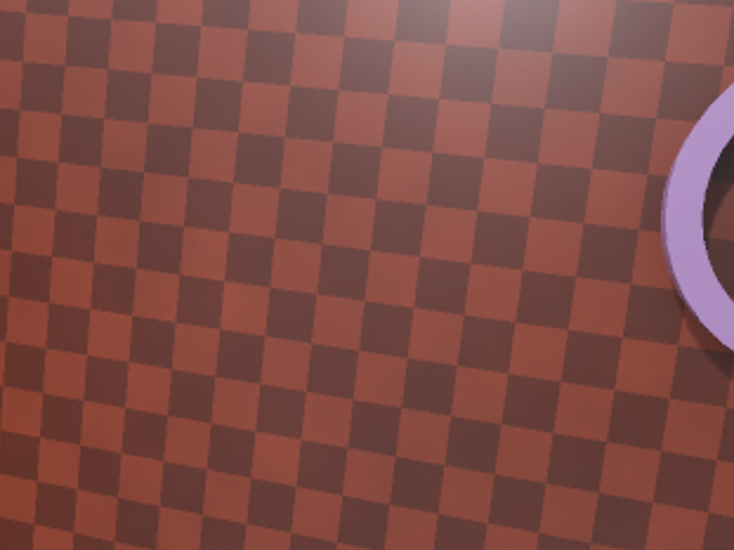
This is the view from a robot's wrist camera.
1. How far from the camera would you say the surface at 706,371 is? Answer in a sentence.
From the viewpoint of this photo, the surface at 706,371 is 0.275m away.
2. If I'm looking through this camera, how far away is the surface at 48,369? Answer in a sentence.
By my estimate, the surface at 48,369 is 0.339m from the camera.
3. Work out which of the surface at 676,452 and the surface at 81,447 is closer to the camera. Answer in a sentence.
The nearer to the camera, of the surface at 676,452 and the surface at 81,447, is the surface at 676,452.
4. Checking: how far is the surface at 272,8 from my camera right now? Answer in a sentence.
The surface at 272,8 lies at roughly 0.310m from the camera.
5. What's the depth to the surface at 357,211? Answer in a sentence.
The depth of the surface at 357,211 is 0.304m.
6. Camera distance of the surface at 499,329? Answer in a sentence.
Measured from the camera, the surface at 499,329 is 0.292m away.
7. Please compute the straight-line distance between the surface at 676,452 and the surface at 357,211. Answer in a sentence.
Measured point to point, the surface at 676,452 and the surface at 357,211 are 0.133m apart.
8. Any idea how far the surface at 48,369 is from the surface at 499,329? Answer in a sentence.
The surface at 499,329 lies at a distance from the surface at 48,369 of about 0.174m.
